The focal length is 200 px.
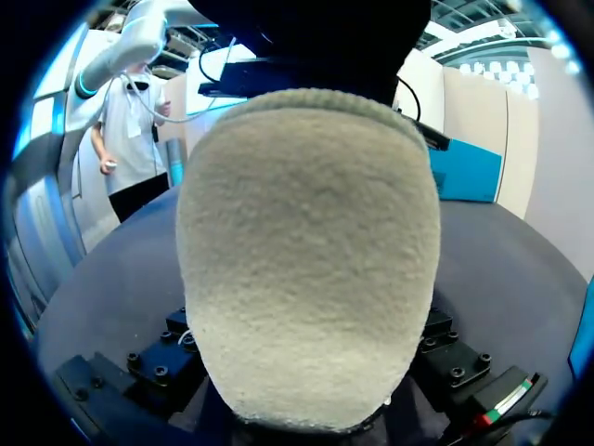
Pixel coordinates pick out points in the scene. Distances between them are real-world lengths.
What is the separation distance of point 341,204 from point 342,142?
0.54 inches

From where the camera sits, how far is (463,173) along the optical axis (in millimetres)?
331

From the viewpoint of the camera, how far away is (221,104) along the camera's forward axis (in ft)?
4.582

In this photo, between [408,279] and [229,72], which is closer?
[408,279]

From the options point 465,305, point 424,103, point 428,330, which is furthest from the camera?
point 424,103

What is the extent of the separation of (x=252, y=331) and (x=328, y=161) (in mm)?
44

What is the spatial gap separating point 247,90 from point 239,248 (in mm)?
92

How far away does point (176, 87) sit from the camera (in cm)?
133.0

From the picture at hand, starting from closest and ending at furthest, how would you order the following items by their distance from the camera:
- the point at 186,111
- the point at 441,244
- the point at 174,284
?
1. the point at 174,284
2. the point at 441,244
3. the point at 186,111

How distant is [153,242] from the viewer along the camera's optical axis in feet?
0.704

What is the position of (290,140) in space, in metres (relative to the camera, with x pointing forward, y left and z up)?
(0.039, 0.004, 0.019)

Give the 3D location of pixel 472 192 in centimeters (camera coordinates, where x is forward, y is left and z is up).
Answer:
(35.5, -40.4, 8.9)

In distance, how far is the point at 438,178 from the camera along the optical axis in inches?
13.27

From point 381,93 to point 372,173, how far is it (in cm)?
6.0

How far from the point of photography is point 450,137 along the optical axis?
1556 millimetres

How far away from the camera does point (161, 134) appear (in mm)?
1676

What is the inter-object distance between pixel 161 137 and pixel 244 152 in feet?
8.789

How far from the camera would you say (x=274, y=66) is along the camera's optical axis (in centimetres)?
7.0

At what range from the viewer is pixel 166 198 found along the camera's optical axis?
390mm

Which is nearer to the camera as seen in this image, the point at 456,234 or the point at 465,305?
the point at 465,305

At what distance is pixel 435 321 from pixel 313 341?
55 mm

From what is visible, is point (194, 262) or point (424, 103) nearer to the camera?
point (194, 262)

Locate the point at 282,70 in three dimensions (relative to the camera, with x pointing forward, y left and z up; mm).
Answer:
(71, 13, 76)
